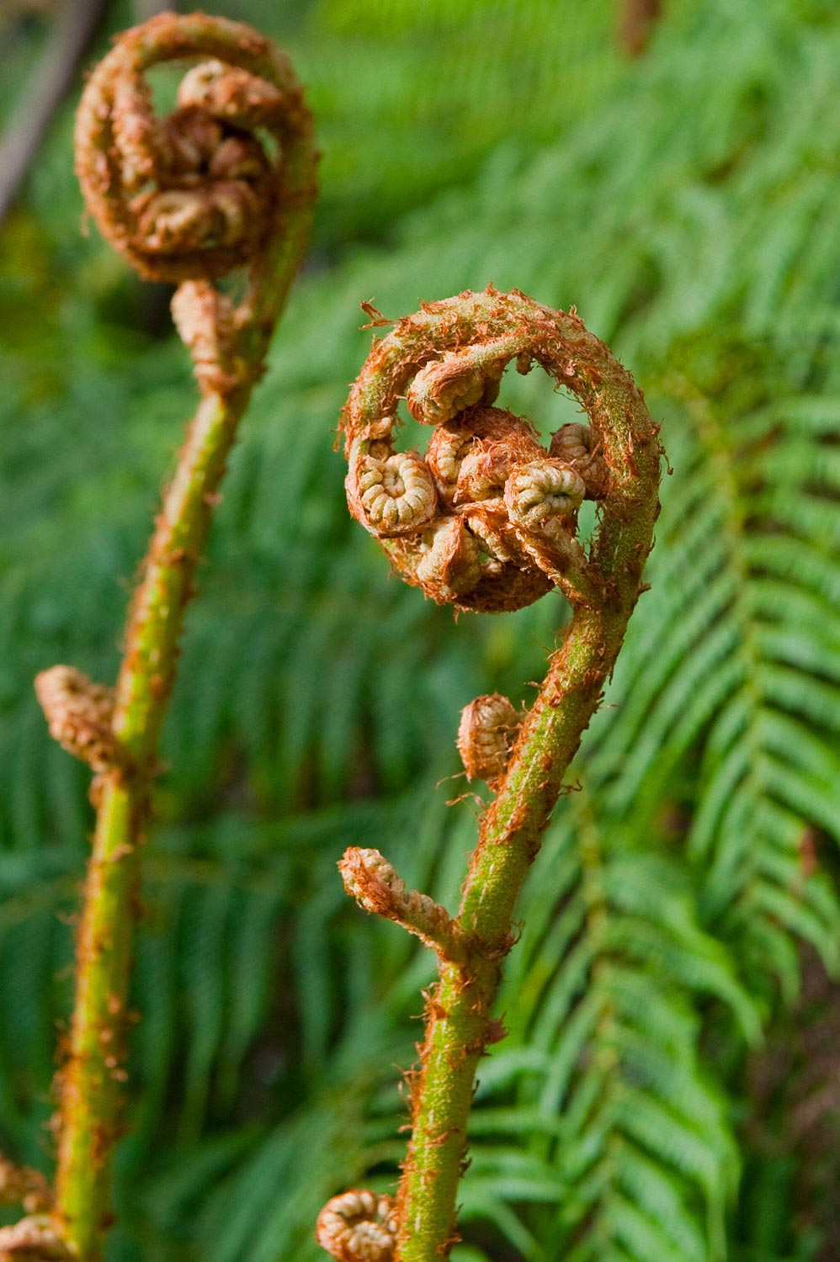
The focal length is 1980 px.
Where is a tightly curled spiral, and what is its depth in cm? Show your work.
Pixel: (479, 453)
Edges: (461, 294), (494, 610)
Apparent size = sqrt((494 - 461)^2 + (610 - 294)^2) = 318 px
Real size: about 5.8 cm
Depth = focal length * real size / apparent size = 1980 * 5.8 / 318 = 36.1 cm
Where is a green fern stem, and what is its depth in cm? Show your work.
Pixel: (126, 823)
Edges: (70, 1239), (202, 400)
Apparent size = sqrt((202 - 70)^2 + (1239 - 400)^2) = 849 px
Real size: about 19.4 cm
Depth = focal length * real size / apparent size = 1980 * 19.4 / 849 = 45.2 cm
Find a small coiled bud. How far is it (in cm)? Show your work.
Pixel: (398, 900)
Edges: (341, 856), (463, 951)
Apparent size = sqrt((463 - 341)^2 + (951 - 856)^2) = 155 px
Real size: about 2.7 cm
Depth = focal length * real size / apparent size = 1980 * 2.7 / 155 = 34.5 cm
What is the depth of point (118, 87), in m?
0.46
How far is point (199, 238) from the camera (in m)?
0.46
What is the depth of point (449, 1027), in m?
0.35
